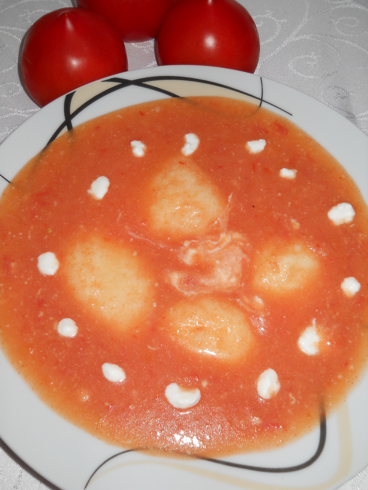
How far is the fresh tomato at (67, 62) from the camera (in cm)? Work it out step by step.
Endpoints: (22, 79), (121, 36)
Real size ≈ 6.0 cm
Size in the image = √((121 − 22)² + (79 − 36)²) = 108 px
Focal length ≈ 580 px
Distance = focal length × real size ÷ size in the image = 580 × 6.0 ÷ 108 = 32.2 cm
